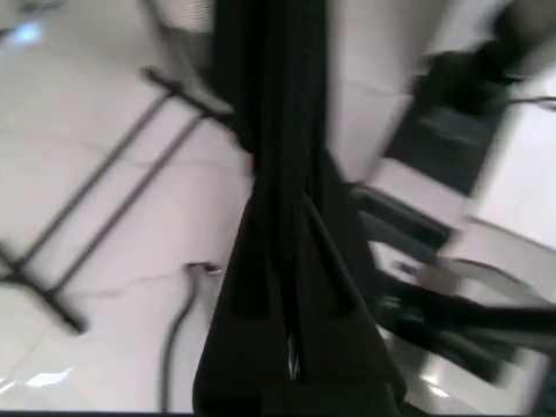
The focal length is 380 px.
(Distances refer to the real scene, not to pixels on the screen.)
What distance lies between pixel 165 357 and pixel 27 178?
70.6 cm

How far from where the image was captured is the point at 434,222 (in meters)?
0.527

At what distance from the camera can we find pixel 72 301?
981 millimetres

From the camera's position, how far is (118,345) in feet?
3.096

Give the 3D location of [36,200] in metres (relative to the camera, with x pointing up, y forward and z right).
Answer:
(0.023, 1.078, -0.737)

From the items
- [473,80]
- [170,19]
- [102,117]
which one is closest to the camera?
[473,80]

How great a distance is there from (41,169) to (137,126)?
331 millimetres

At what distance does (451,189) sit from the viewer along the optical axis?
0.539m

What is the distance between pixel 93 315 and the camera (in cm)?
96.8

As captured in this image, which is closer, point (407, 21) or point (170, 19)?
point (170, 19)

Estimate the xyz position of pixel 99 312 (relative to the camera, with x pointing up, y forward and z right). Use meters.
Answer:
(-0.281, 0.972, -0.484)

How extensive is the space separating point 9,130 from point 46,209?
1.102 feet

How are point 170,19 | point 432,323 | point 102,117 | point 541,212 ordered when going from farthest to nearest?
point 102,117 → point 541,212 → point 170,19 → point 432,323

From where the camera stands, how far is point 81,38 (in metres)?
1.269

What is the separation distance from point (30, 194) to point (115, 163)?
27.9cm

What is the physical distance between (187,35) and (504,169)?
2.875ft

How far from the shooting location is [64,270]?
1.009 metres

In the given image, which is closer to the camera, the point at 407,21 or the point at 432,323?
the point at 432,323

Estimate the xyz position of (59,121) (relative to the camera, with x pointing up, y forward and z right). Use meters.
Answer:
(0.287, 1.165, -0.714)

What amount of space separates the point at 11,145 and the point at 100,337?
704 millimetres

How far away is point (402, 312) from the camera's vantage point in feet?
1.624

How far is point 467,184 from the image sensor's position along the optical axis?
21.21 inches

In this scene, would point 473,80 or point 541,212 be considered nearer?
point 473,80
